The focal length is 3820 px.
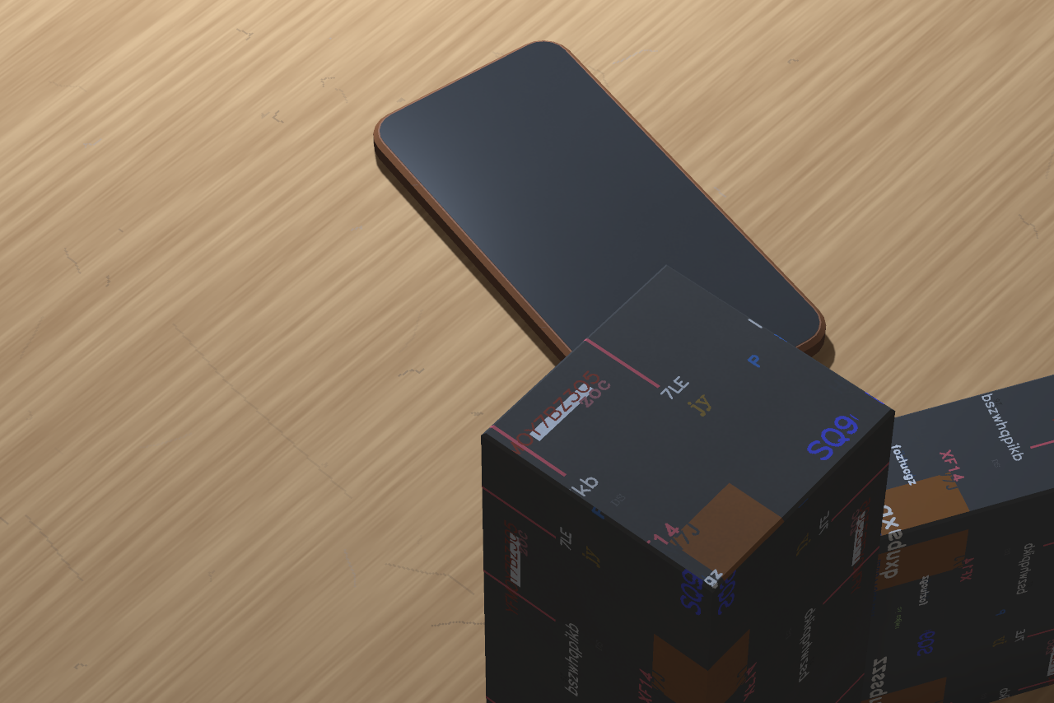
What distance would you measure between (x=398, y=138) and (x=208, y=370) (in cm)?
10.1

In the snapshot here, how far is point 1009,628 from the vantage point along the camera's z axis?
103.3cm

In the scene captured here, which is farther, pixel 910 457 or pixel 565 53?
pixel 565 53

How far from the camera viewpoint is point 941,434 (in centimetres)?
99.9

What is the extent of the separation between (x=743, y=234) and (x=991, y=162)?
8.6cm

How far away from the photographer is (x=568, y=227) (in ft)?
3.803

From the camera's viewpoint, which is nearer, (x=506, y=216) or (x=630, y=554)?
(x=630, y=554)

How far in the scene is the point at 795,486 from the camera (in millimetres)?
860

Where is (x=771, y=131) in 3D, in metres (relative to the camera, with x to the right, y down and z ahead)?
(0.076, -0.069, 1.195)

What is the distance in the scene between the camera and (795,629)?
0.899 metres

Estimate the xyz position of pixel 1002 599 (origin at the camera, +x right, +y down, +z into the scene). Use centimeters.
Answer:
(12.7, 6.6, 102.1)

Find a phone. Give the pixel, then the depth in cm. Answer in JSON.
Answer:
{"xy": [574, 200], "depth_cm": 116.6}

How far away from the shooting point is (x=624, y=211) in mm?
1163

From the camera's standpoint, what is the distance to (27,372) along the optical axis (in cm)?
113.5

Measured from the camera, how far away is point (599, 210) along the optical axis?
116.4 centimetres

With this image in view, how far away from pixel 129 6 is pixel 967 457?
1.196ft

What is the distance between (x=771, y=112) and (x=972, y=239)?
7.9 cm

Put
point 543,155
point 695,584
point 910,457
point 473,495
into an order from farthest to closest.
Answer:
1. point 543,155
2. point 473,495
3. point 910,457
4. point 695,584
